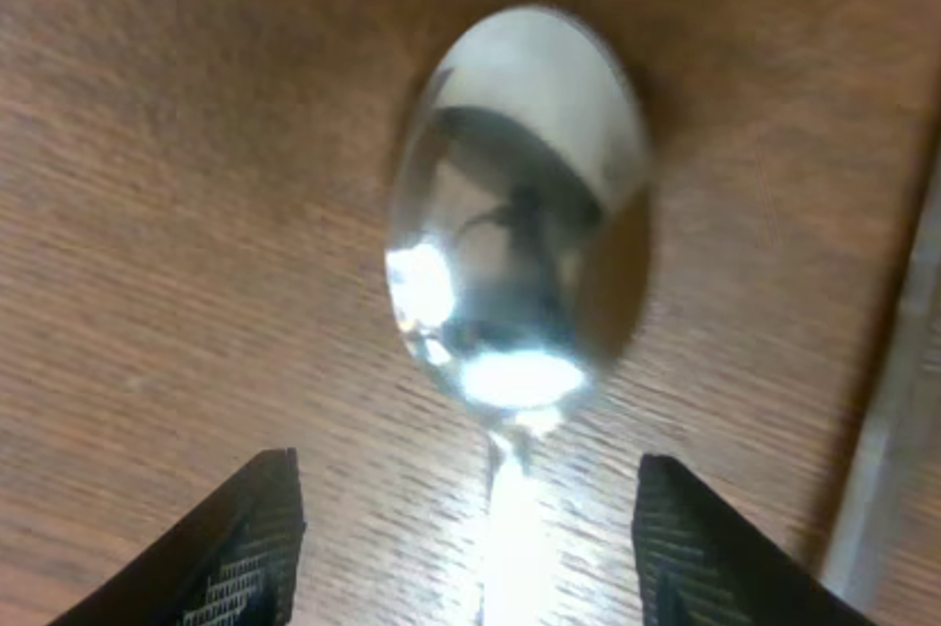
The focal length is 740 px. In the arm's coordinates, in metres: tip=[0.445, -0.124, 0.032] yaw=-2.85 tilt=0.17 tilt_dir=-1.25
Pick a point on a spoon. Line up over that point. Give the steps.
Spoon: pixel (519, 245)
Where the gripper would land: (459, 404)
Gap right in the image ≈ 0.009 m
Gap up in the image ≈ 0.027 m
Image right, in the arm's axes = (cos(yaw), sin(yaw)) = (cos(-2.85), sin(-2.85)) = (-0.958, -0.287)
Image up, in the arm's axes = (-sin(yaw), cos(yaw)) = (0.287, -0.958)
Move = gap right * image right + gap up * image up = 0.009 * (-0.958, -0.287) + 0.027 * (0.287, -0.958) = (-0.001, -0.028) m
Target = tip + move = (0.445, -0.124) + (-0.001, -0.028) = (0.444, -0.152) m
Length of the move = sqrt((-0.001)^2 + (-0.028)^2) = 0.028 m
Lined up to begin with (within 0.02 m)? 0.028 >= 0.02, so no
